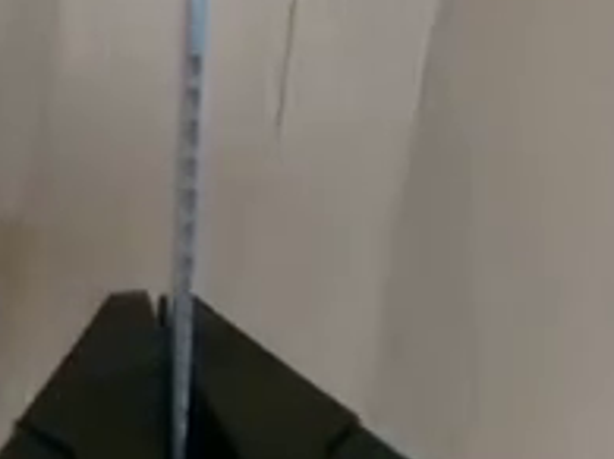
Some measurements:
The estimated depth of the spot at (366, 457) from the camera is 75 millimetres.
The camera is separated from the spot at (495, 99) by 138 millimetres.
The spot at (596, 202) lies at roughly 147 millimetres from the camera.
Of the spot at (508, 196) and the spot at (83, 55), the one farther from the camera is the spot at (508, 196).
